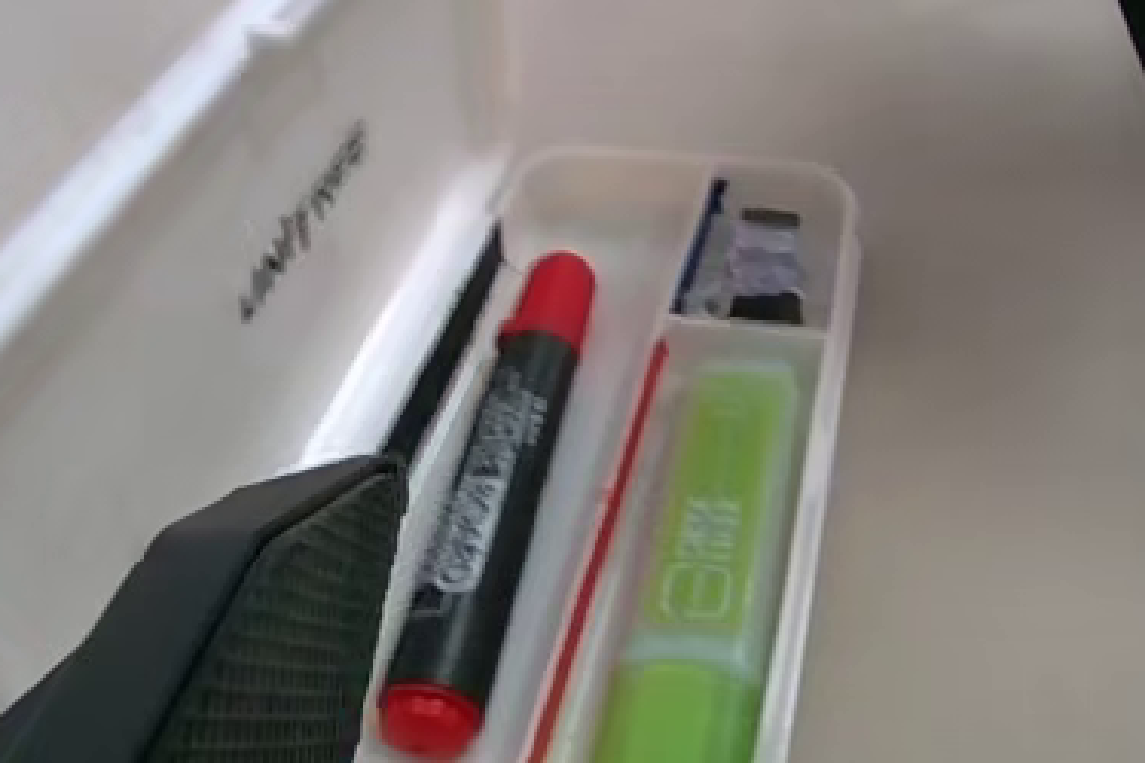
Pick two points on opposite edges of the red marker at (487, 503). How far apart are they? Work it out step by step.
Physical size: about 1.7 cm
Edges: (450, 492), (535, 518)
Size in the image = sqrt((535 - 450)^2 + (518 - 492)^2) = 89 px
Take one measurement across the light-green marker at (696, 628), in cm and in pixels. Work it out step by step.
Physical size: about 2.4 cm
Edges: (637, 618), (769, 642)
Size in the image = sqrt((769 - 637)^2 + (642 - 618)^2) = 134 px
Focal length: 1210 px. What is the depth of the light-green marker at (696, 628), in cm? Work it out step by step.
Distance = focal length * physical size / size in the image = 1210 * 2.4 / 134 = 21.7 cm
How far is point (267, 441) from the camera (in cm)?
21.2
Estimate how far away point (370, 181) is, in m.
0.24
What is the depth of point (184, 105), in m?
0.16
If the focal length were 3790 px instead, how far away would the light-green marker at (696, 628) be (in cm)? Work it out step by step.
Distance = focal length * physical size / size in the image = 3790 * 2.4 / 134 = 67.9 cm
